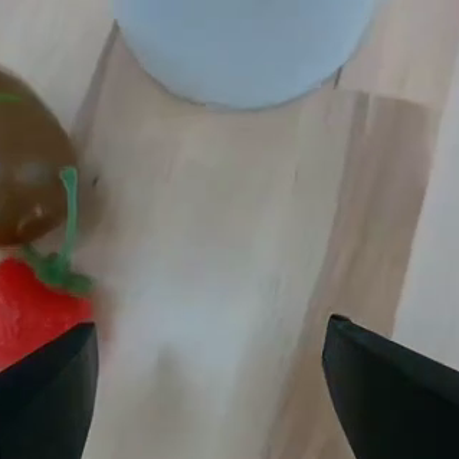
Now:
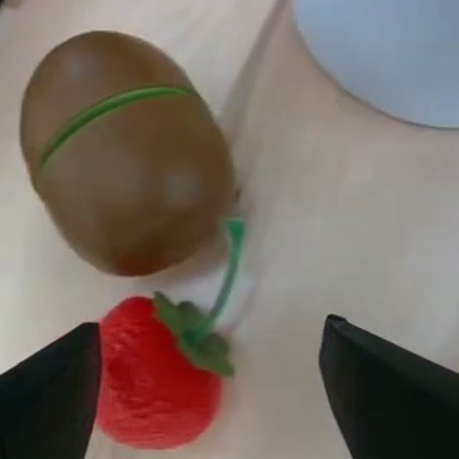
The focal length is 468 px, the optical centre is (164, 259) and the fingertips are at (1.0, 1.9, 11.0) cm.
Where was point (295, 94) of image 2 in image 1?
[132, 98]
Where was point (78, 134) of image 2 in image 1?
out of view
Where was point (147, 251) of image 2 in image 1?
[6, 222]
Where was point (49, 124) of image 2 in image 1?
out of view
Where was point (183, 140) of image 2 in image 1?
[24, 132]
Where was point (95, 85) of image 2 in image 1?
out of view
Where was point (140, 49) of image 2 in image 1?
out of view
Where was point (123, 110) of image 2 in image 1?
out of view
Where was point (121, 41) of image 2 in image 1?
out of view
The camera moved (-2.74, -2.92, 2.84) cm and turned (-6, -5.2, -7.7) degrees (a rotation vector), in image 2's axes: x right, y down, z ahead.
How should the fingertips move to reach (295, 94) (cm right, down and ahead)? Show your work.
Same point in image 1: (132, 98)
Lens distortion: small
Corrected for the turn = (132, 98) rotated by (6, 5.2, 7.7) degrees = (200, 41)
Parallax in x = 200 - 295 = -95 px
Pixels from centre = 200 - 164 = 36 px
Depth = (focal length * move right - pixels from centre * move ahead) / parallax = (468 * (-2.74) - 36 * 2.84) / (-95) = (-1282.32 - 102.24) / (-95) = -1384.56 / (-95) = 14.6 cm
Right of the camera = (x - centre x) * depth / focal length = (295 - 164) * 14.6 / 468 = 4.1 cm
Down from the camera = (y - centre y) * depth / focal length = (94 - 259) * 14.6 / 468 = -5.1 cm
From the fingertips = (right, down, depth) - fingertips = (4.1, -5.1, 14.6) - (1.0, 1.9, 11.0) = (3.1, -7.0, 3.6) cm
Between the fingers? no
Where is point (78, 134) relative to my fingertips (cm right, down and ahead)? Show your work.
Same point in image 1: out of view, so can't triangulate
Estimated depth: about 10.8 cm
Right of the camera = (x - centre x) * depth / focal length = (78 - 164) * 10.8 / 468 = -2.0 cm
Down from the camera = (y - centre y) * depth / focal length = (134 - 259) * 10.8 / 468 = -2.9 cm
From the fingertips = (right, down, depth) - fingertips = (-2.0, -2.9, 10.8) - (1.0, 1.9, 11.0) = (-3.0, -4.8, -0.2) cm
Between the fingers? no
